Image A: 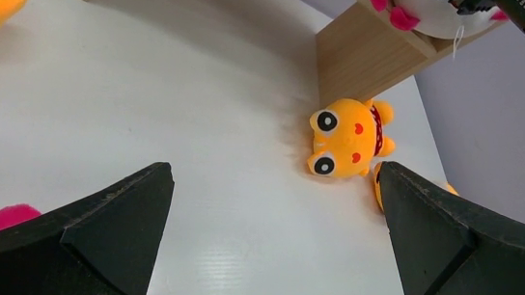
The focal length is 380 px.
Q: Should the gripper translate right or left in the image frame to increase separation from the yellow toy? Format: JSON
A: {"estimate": "left"}
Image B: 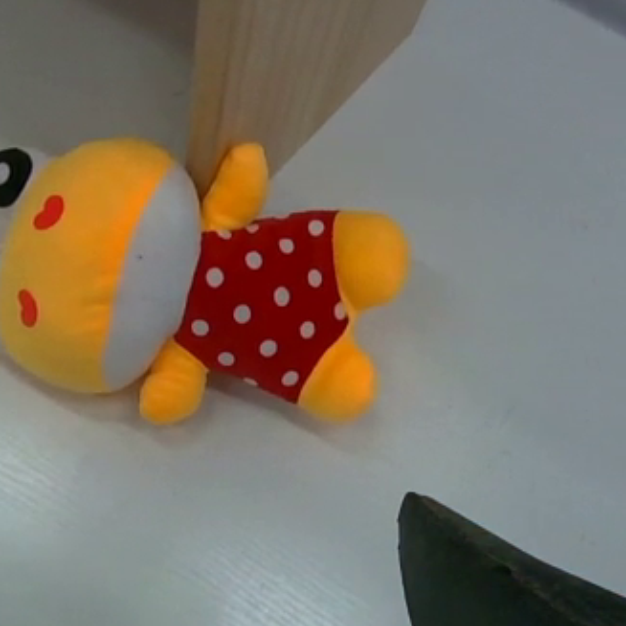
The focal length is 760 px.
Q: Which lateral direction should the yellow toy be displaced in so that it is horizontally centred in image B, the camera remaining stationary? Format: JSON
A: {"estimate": "right"}
